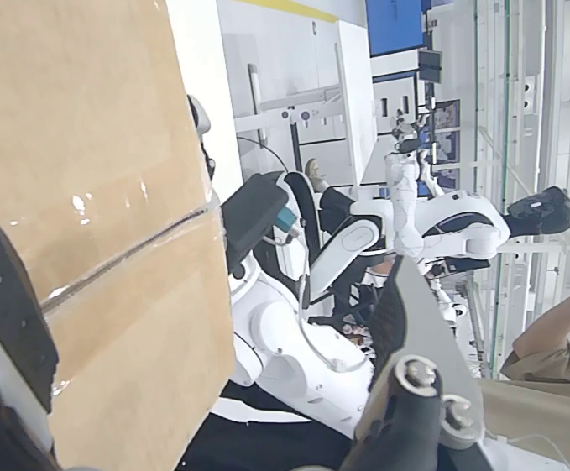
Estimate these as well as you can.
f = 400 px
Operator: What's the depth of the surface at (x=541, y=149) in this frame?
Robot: Maybe 6.367m.
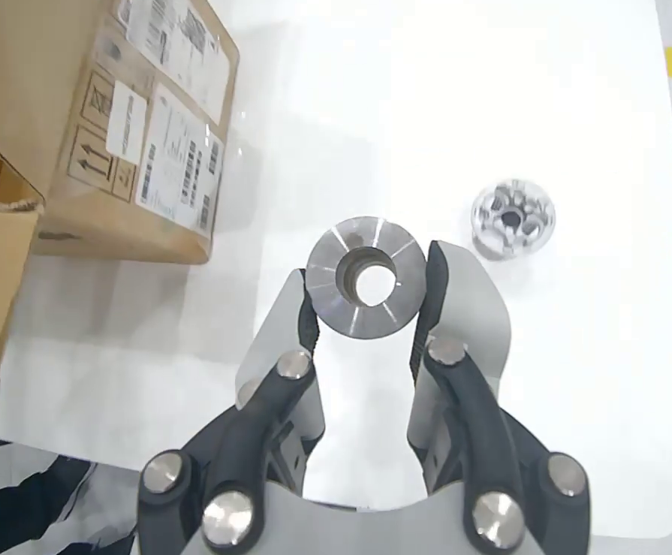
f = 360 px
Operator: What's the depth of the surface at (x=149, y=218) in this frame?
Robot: Maybe 0.293m.
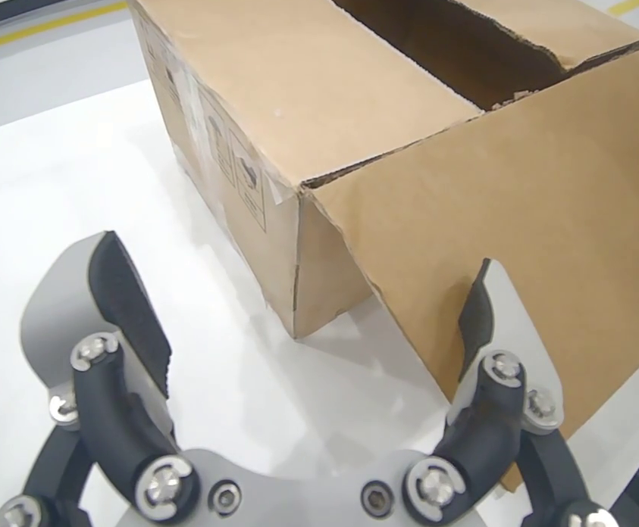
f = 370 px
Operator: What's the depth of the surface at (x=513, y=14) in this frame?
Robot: Maybe 0.229m.
